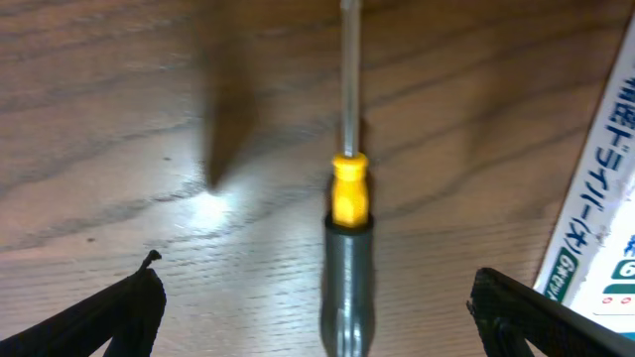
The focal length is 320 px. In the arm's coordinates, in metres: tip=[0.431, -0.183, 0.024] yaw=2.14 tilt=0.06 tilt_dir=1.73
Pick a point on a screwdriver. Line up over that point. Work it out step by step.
Screwdriver: pixel (347, 212)
Going straight down, the gripper lands at: (310, 229)
Error right in the picture ≈ 0.012 m
Error up in the picture ≈ 0.016 m
Picture right, in the arm's axes = (cos(yaw), sin(yaw)) = (cos(2.14), sin(2.14)) = (-0.539, 0.842)
Picture up, in the arm's axes = (-sin(yaw), cos(yaw)) = (-0.842, -0.539)
Move = error right * picture right + error up * picture up = 0.012 * (-0.539, 0.842) + 0.016 * (-0.842, -0.539) = (-0.020, 0.001) m
Target = tip + move = (0.431, -0.183) + (-0.020, 0.001) = (0.411, -0.182) m
Distance to move = sqrt((-0.020)^2 + 0.001^2) = 0.02002 m
Already lined up (within 0.02 m)? 0.02002 >= 0.02, so no
